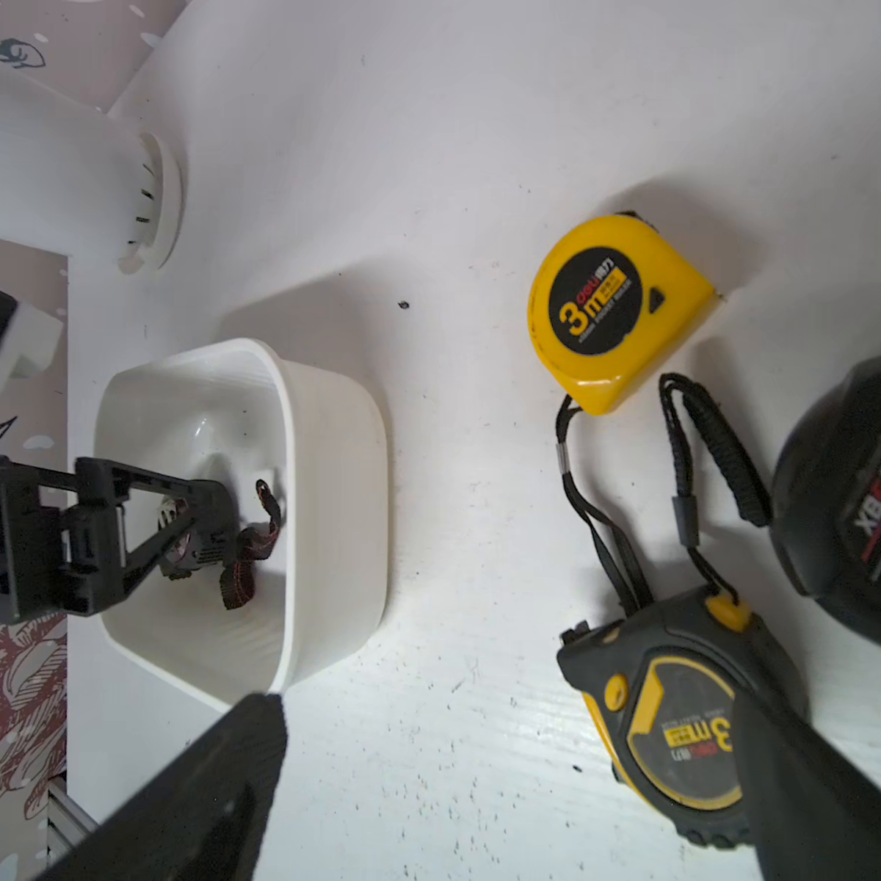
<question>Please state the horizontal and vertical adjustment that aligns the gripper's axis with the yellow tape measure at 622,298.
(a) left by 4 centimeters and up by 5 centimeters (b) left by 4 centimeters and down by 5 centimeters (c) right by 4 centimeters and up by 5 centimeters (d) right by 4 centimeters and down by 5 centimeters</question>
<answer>c</answer>
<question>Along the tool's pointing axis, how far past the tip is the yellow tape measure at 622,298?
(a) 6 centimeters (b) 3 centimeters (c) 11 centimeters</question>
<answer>c</answer>
